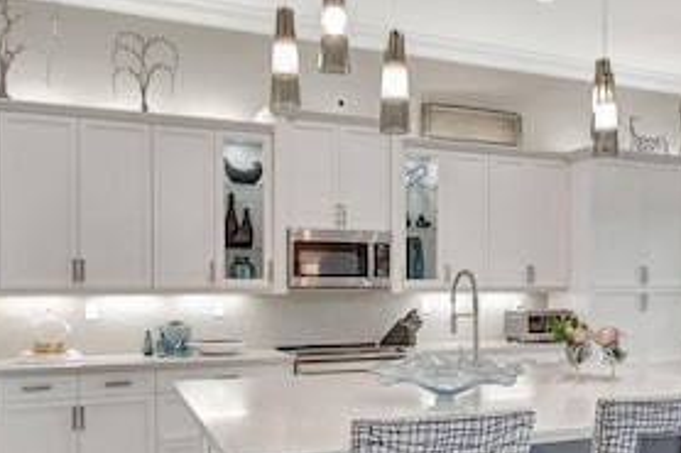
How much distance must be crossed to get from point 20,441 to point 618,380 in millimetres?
3320

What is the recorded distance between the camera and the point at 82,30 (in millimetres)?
5518

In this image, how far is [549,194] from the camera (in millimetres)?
6143

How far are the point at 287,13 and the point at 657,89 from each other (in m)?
5.09

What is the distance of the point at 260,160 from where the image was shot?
547cm

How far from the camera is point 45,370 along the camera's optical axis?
15.4 feet

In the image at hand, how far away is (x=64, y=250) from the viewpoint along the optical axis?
5076 millimetres

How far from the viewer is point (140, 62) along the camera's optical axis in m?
5.61

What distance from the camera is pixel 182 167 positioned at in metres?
5.30

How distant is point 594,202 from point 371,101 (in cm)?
185

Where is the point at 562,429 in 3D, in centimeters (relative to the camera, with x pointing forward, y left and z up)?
(226, -67, -61)

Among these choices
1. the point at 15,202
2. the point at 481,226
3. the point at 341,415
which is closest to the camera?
the point at 341,415

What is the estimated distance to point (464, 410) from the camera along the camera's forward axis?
2544mm

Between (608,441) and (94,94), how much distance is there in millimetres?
4415

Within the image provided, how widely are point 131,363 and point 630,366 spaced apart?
11.6 ft

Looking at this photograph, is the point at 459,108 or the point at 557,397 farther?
the point at 459,108

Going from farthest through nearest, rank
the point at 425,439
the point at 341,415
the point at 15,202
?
the point at 15,202, the point at 341,415, the point at 425,439

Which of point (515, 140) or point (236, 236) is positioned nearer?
point (236, 236)

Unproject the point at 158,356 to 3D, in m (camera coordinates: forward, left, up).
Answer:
(5.18, 1.12, -0.83)

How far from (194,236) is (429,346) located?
190cm

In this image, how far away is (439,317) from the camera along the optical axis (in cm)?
609

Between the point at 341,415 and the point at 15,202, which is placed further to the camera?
the point at 15,202

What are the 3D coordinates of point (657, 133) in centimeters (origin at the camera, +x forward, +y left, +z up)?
(685, -285, 84)
